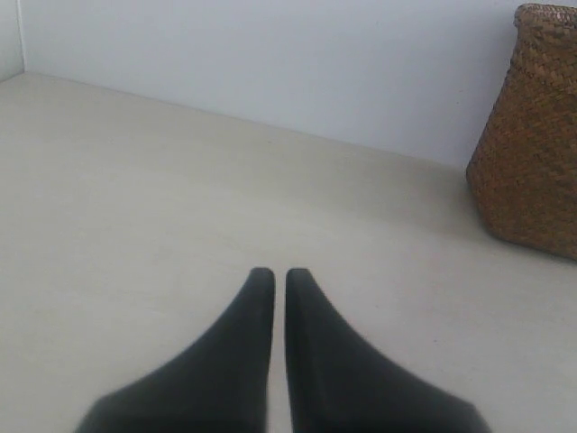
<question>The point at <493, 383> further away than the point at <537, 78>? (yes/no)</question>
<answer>no</answer>
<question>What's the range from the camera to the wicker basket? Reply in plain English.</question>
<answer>The scene depth at the wicker basket is 0.470 m.</answer>
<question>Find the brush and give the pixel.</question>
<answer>I can't spot any brush.</answer>
